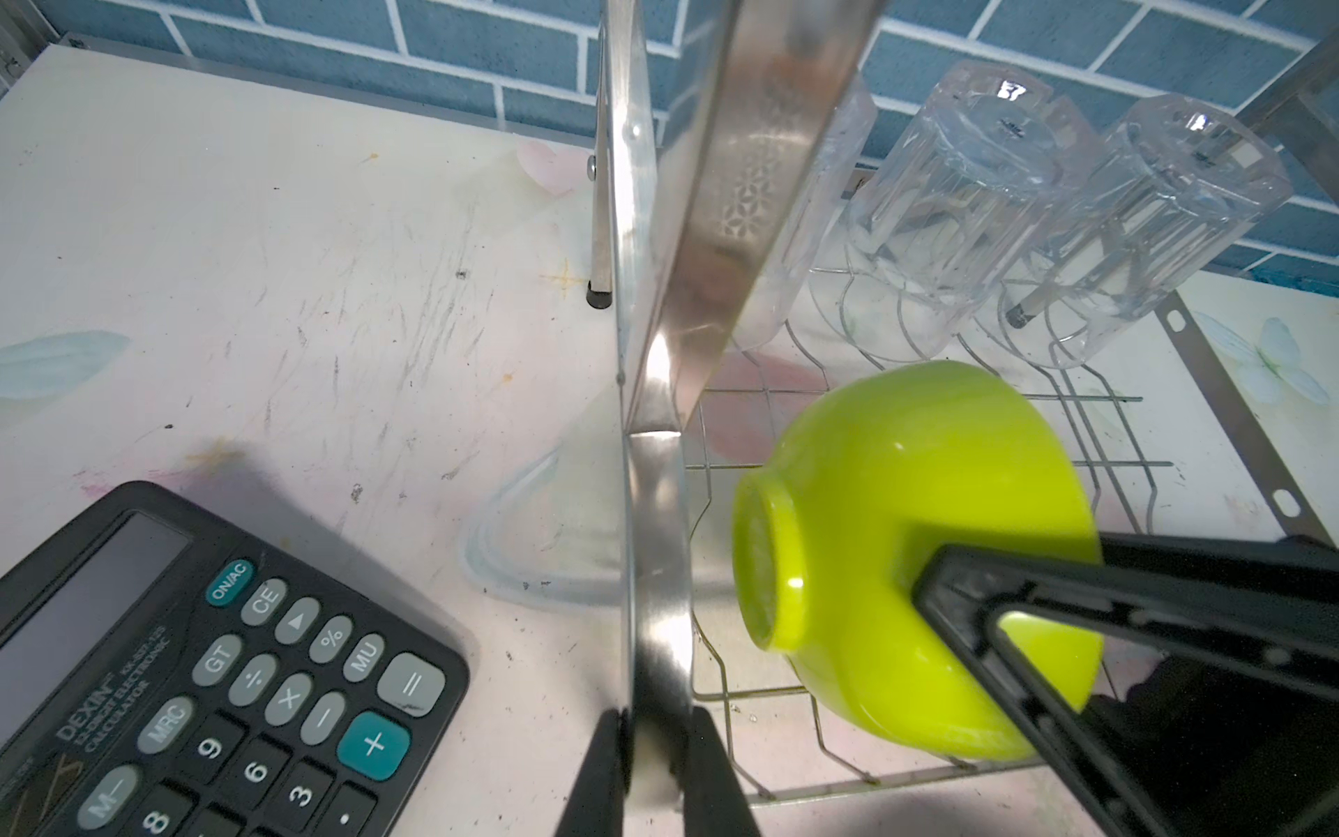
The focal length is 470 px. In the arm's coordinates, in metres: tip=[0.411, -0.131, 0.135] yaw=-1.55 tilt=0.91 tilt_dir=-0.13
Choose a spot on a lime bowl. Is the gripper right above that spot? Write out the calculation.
Lime bowl: at (904, 507)
Where the gripper would land: (648, 730)
Error right in the picture: about 0.048 m
Error up in the picture: about 0.038 m
Picture right, in the arm's axes = (cos(yaw), sin(yaw)) = (cos(-1.55), sin(-1.55)) = (0.021, -1.000)
Picture up, in the arm's axes = (-sin(yaw), cos(yaw)) = (1.000, 0.021)
Move = error right * picture right + error up * picture up = 0.048 * (0.021, -1.000) + 0.038 * (1.000, 0.021) = (0.039, -0.047) m
Goal = tip + move = (0.411, -0.131) + (0.039, -0.047) = (0.450, -0.178) m
Distance to move = sqrt(0.039^2 + (-0.047)^2) = 0.061 m
Lined up (within 0.02 m)? 0.061 >= 0.02, so no
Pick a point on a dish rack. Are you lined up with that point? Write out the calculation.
Dish rack: at (723, 183)
Where the gripper would land: (648, 730)
Error right in the picture: about -0.005 m (measured in the arm's xy plane; from this camera angle, the point appears right of the landing spot)
Error up in the picture: about 0.058 m
Picture right, in the arm's axes = (cos(yaw), sin(yaw)) = (cos(-1.55), sin(-1.55)) = (0.021, -1.000)
Picture up, in the arm's axes = (-sin(yaw), cos(yaw)) = (1.000, 0.021)
Move = error right * picture right + error up * picture up = -0.005 * (0.021, -1.000) + 0.058 * (1.000, 0.021) = (0.058, 0.006) m
Goal = tip + move = (0.411, -0.131) + (0.058, 0.006) = (0.469, -0.125) m
Distance to move = sqrt(0.058^2 + 0.006^2) = 0.058 m
Lined up (within 0.02 m)? 0.058 >= 0.02, so no
